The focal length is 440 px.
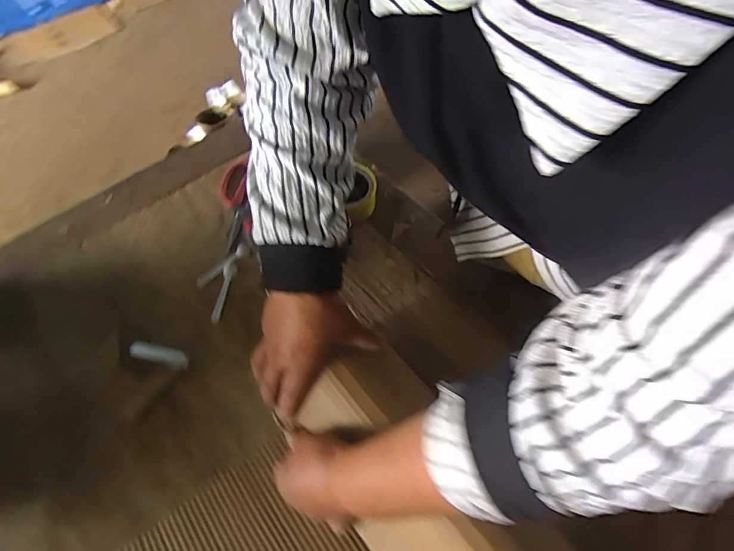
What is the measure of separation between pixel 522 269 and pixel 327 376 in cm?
24.5

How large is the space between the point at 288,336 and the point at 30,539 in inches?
13.85

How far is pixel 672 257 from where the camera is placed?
0.175 metres

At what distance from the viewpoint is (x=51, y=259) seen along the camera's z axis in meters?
0.668

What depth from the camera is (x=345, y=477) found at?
0.350 meters

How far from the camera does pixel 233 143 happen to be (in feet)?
3.016

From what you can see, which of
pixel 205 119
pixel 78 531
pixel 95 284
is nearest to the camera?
pixel 78 531

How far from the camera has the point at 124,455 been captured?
491mm

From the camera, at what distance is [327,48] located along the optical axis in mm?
340

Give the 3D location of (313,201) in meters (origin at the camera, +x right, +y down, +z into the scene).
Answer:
(-0.047, -0.065, 0.386)

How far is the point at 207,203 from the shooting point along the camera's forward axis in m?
0.726

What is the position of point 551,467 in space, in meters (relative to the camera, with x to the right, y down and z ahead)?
(0.101, 0.106, 0.242)

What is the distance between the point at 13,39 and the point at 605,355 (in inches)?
112.18

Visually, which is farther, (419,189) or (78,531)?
(419,189)

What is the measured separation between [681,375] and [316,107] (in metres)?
0.310

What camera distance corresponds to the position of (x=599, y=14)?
0.454ft

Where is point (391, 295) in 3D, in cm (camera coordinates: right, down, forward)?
(3.5, 2.9, 63.3)

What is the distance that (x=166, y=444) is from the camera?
1.651 feet

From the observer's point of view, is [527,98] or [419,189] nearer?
[527,98]

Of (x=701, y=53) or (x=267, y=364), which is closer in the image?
(x=701, y=53)

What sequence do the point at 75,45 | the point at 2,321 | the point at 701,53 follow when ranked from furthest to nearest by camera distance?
the point at 75,45, the point at 2,321, the point at 701,53

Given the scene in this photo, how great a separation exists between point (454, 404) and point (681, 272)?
6.69 inches

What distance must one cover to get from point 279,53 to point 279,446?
41.2 centimetres
